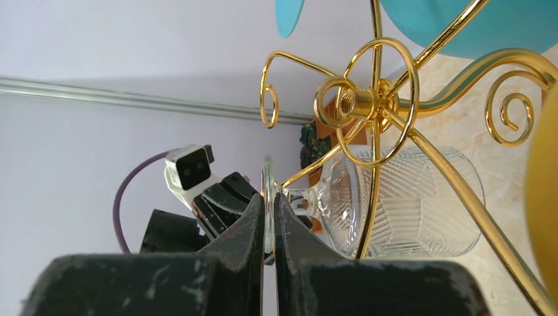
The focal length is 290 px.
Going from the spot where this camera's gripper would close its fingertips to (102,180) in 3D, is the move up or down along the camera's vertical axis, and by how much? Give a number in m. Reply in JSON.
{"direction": "down", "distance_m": 0.035}

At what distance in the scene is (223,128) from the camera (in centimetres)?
87.2

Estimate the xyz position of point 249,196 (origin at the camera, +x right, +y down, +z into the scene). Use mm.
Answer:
(-33, 40, 308)

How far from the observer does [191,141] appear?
838 mm

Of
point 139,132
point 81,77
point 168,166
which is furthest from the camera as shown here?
point 139,132

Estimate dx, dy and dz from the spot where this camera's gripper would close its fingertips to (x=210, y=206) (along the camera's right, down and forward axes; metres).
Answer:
(-0.069, 0.029, 0.152)

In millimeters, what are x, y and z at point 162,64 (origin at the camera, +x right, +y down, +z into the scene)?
(-266, -217, 643)

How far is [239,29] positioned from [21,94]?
63.6cm

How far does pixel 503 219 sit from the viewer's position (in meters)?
0.372

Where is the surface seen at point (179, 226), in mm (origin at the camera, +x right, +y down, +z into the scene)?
(-125, 84, 356)

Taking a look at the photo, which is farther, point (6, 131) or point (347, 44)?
point (6, 131)

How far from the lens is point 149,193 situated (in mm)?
782

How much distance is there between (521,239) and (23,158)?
102.1 cm

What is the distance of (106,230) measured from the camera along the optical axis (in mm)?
736

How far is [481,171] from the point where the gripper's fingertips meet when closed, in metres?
0.393

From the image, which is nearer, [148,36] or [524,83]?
[524,83]

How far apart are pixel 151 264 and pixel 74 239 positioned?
34.15 inches

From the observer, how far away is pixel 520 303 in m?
0.347

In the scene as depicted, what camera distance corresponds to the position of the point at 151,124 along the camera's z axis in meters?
0.813

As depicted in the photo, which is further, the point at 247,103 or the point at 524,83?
the point at 247,103

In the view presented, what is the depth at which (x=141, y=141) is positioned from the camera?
0.798 metres

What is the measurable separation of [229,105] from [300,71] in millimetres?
282

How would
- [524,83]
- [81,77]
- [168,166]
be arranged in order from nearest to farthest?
[168,166], [524,83], [81,77]

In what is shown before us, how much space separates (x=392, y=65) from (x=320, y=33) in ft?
0.630

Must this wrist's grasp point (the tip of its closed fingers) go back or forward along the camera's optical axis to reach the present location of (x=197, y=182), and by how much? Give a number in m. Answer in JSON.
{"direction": "forward", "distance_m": 0.180}

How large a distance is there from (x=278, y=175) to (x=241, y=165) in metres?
0.117

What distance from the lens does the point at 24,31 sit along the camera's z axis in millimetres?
535
